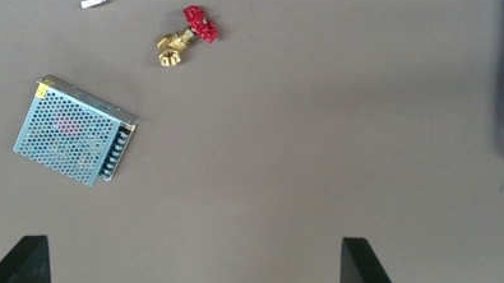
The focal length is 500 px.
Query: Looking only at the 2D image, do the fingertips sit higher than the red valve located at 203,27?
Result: no
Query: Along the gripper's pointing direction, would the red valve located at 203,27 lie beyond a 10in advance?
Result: yes
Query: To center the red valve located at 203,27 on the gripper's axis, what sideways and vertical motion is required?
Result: left by 0.7in / up by 3.3in
